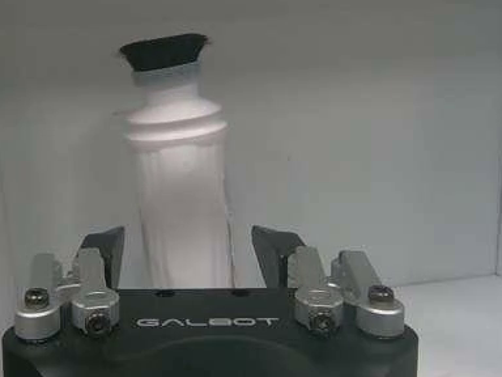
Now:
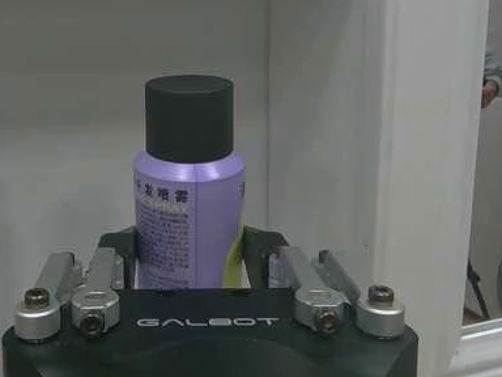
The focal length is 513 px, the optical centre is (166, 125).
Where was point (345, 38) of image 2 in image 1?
out of view
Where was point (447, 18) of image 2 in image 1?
out of view
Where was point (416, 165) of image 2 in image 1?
out of view
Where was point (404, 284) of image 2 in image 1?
out of view
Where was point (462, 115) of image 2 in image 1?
out of view
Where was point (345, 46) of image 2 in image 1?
out of view
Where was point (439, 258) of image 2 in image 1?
out of view
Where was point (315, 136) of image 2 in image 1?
out of view
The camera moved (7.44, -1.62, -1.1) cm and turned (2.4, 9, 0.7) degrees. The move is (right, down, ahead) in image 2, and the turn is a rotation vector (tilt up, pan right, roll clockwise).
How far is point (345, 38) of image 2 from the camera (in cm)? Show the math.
In image 1: out of view, so can't triangulate
Estimated depth ≈ 21.8 cm
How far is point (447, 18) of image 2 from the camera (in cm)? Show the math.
In image 1: out of view, so can't triangulate
Estimated depth ≈ 19.1 cm
